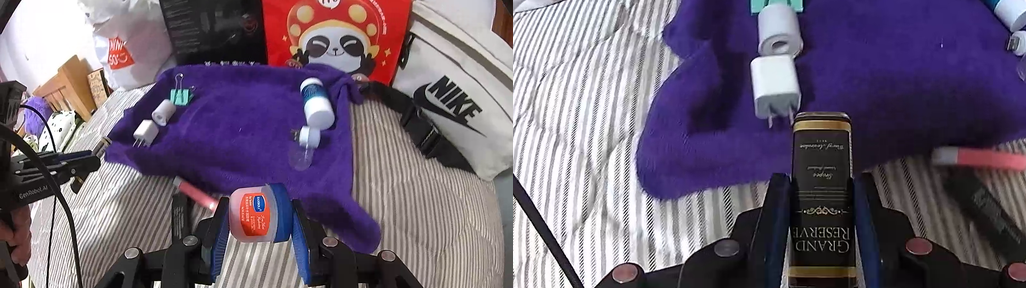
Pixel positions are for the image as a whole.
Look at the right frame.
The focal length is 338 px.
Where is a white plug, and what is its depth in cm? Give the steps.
Position in the image: (775, 90)
Opposite edges: (773, 55), (778, 116)
Size in pixels = √((778 - 773)² + (116 - 55)²) = 61 px
True size ≈ 3.7 cm
Distance = focal length · true size / size in pixels = 338 · 3.7 / 61 = 20.5 cm
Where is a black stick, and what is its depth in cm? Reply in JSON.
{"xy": [987, 210], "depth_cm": 18.4}
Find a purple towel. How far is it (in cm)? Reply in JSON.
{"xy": [880, 45], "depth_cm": 25.8}
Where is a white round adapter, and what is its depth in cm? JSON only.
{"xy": [779, 30], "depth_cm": 21.6}
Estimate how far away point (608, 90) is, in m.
0.210
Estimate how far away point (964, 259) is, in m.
0.176
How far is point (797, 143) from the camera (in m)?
0.126
